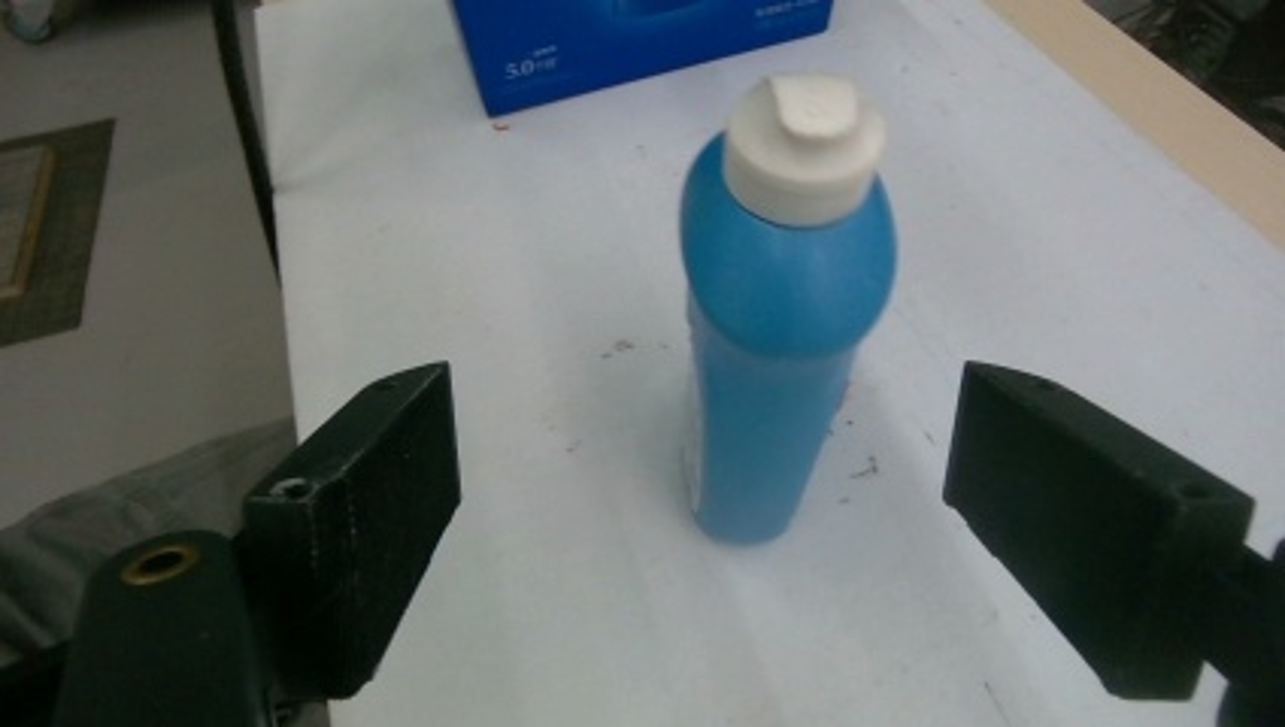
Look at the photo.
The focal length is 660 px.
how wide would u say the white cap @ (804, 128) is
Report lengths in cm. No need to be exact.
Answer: 3
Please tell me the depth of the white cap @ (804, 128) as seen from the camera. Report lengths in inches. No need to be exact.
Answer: 5
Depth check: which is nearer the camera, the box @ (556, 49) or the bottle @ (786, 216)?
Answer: bottle
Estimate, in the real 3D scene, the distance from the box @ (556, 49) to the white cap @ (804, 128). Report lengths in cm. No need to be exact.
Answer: 32
